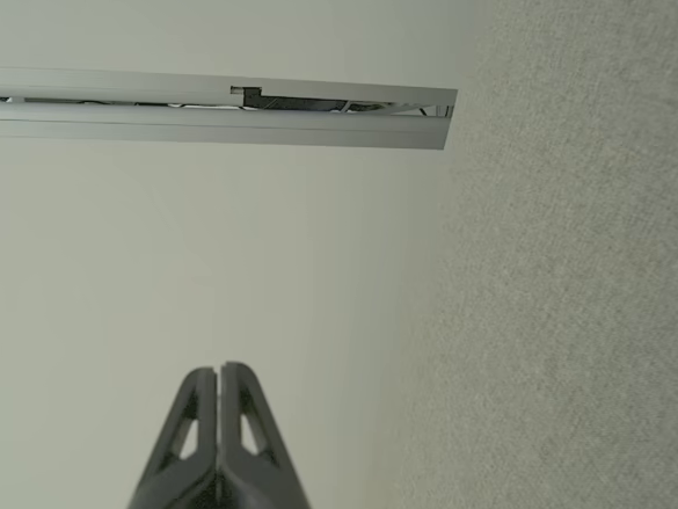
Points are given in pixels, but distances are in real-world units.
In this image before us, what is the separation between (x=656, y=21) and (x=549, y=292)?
0.327ft

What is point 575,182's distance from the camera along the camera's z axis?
0.251 meters

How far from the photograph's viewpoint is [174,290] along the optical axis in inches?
24.59

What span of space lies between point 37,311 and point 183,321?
0.551 feet

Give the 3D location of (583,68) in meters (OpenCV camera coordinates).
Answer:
(0.091, -0.070, 0.256)

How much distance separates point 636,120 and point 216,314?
0.499 m

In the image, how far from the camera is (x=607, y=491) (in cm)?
21.0

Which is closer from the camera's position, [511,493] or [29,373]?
[511,493]

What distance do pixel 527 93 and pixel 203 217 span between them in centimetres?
38.1

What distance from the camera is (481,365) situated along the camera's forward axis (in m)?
0.310

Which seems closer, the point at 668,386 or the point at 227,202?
the point at 668,386

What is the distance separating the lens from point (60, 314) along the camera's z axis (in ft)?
1.994

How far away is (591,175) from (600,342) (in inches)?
2.45

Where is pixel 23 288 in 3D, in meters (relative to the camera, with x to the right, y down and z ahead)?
(-0.348, 0.033, 0.587)

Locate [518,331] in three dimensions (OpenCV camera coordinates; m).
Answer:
(0.078, 0.035, 0.278)

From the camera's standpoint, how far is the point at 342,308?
682 millimetres

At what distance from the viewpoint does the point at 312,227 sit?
631 mm

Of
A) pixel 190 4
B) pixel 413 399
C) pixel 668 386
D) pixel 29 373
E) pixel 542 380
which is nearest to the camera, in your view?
pixel 668 386

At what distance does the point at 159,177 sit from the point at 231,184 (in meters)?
0.074

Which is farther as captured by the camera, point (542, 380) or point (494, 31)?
point (494, 31)

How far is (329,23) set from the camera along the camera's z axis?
56.4cm

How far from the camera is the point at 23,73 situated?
1.674 ft

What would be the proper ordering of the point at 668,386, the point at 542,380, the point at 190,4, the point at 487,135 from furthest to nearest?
the point at 190,4
the point at 487,135
the point at 542,380
the point at 668,386
